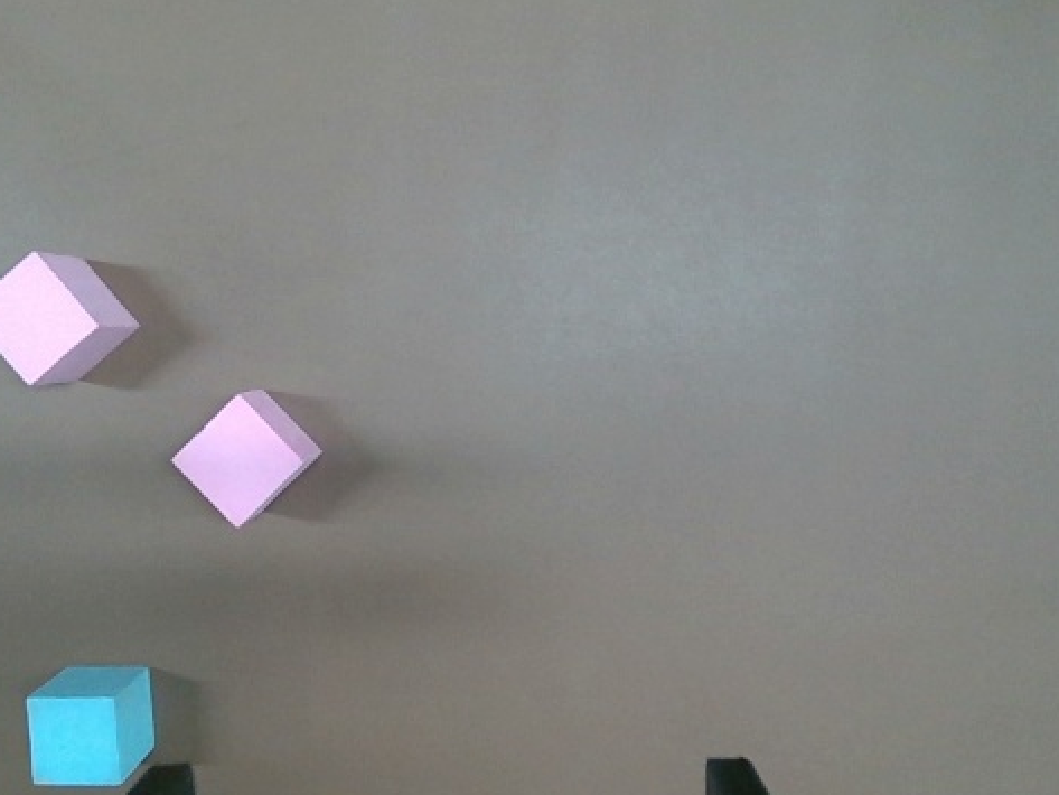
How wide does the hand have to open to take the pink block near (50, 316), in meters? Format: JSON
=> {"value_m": 0.077}
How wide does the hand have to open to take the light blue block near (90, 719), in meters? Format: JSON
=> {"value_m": 0.078}
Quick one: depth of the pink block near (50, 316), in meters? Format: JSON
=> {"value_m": 0.524}
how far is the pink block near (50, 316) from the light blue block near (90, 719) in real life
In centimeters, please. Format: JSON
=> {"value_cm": 26.1}
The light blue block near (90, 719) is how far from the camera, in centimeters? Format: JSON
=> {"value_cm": 56.4}
